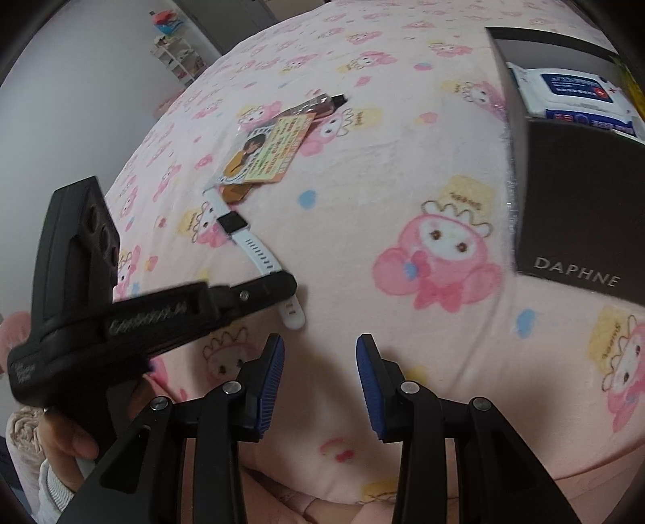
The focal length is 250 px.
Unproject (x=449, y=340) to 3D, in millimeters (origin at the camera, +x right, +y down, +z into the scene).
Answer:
(76, 38, 128)

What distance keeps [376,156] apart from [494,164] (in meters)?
0.101

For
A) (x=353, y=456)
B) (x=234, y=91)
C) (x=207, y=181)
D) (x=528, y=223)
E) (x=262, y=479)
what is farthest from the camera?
(x=234, y=91)

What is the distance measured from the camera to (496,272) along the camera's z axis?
12.9cm

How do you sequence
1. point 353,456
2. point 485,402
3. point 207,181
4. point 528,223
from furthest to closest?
point 207,181
point 353,456
point 528,223
point 485,402

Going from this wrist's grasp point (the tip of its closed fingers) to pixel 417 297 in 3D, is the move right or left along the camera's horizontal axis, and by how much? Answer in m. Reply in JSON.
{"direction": "right", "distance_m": 0.058}

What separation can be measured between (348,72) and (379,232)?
0.302 m

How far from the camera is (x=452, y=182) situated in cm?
15.4

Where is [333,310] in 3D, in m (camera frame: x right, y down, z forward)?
(0.009, 0.022, 0.159)

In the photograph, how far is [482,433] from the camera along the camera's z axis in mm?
52

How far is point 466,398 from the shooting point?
4.48 inches

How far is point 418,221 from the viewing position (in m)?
0.155

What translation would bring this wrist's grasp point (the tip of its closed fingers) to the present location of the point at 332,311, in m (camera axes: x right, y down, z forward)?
(0.007, -0.013, 0.030)

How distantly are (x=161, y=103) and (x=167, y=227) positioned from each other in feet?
7.830

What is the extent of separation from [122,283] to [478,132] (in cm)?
47.6

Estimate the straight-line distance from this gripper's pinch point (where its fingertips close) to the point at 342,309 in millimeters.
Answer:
35

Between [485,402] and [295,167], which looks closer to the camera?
[485,402]

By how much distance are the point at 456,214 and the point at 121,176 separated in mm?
1038

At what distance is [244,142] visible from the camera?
11.17 inches

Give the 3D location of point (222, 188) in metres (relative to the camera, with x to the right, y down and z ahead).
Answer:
(-0.115, -0.103, 0.266)

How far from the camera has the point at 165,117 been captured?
756 mm

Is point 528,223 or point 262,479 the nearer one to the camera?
point 528,223

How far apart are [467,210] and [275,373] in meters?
0.154

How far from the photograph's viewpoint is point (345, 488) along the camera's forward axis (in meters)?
0.126

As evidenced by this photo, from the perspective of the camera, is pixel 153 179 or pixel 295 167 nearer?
pixel 295 167

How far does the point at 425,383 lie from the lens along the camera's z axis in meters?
0.127

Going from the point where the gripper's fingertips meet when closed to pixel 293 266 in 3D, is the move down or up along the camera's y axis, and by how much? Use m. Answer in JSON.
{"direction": "up", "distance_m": 0.043}
